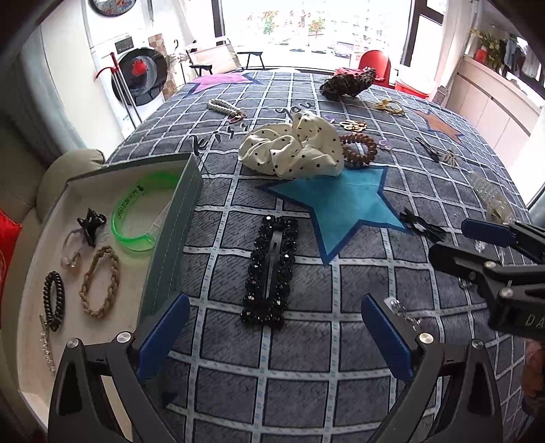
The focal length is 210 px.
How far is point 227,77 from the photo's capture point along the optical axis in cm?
38.5

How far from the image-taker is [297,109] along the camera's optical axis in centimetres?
26.6

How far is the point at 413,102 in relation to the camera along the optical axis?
334mm

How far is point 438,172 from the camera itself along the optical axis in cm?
19.7

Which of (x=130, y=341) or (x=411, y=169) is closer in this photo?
(x=130, y=341)

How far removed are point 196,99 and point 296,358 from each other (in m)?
0.417

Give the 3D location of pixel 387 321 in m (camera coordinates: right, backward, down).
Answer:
(0.051, -0.079, 0.039)

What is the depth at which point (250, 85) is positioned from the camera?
1.115ft

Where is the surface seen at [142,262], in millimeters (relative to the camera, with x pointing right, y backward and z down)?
(-104, -141, 23)

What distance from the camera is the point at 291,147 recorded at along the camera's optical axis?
0.153 metres

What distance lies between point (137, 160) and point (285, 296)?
0.589 ft

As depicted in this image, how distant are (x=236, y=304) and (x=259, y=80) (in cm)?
43.4

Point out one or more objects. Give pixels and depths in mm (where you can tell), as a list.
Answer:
- tray (31,306)
- black beaded clip (269,269): 138 mm

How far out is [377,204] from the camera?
0.169 meters

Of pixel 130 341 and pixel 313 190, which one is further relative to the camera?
pixel 313 190

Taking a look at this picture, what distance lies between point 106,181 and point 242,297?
193 millimetres

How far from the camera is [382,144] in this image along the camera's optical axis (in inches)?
8.43
